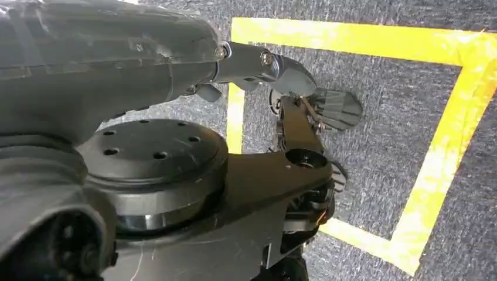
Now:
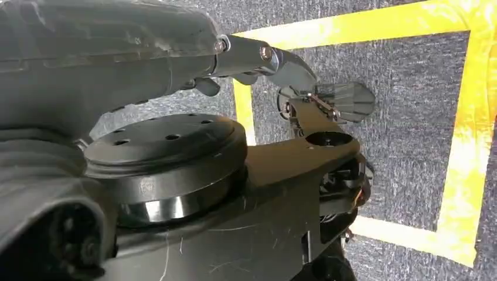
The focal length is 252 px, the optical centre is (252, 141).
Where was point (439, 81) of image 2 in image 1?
[424, 107]
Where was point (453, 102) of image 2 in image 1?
[431, 130]
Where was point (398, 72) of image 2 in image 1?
[389, 91]
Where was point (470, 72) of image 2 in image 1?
[452, 106]
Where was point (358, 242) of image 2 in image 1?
[320, 238]
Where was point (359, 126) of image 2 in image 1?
[342, 134]
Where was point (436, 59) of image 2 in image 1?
[426, 87]
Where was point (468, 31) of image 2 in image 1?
[460, 67]
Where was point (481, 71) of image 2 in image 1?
[462, 106]
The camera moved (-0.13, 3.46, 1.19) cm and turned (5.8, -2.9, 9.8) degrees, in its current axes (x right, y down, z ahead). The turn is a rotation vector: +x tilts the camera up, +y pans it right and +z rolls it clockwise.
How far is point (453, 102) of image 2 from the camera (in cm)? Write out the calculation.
In image 1: (431, 130)
Lens distortion: small
Without the rotation = (431, 130) rotated by (-5.8, 2.9, -9.8) degrees = (447, 123)
Disparity in y = 123 - 102 = 21 px
Pixels from centre = 123 - 141 = -18 px
Depth = (focal length × move down - pixels from centre × move ahead) / disparity = (252 × 3.46 - (-18) × 1.19) / 21 = (871.92 - (-21.42)) / 21 = 893.34 / 21 = 42.5 cm
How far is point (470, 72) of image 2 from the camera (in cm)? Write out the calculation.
In image 1: (452, 106)
Lens distortion: small
Without the rotation = (452, 106) rotated by (-5.8, 2.9, -9.8) degrees = (463, 95)
Disparity in y = 95 - 72 = 23 px
Pixels from centre = 95 - 141 = -46 px
Depth = (focal length × move down - pixels from centre × move ahead) / disparity = (252 × 3.46 - (-46) × 1.19) / 23 = (871.92 - (-54.74)) / 23 = 926.66 / 23 = 40.3 cm
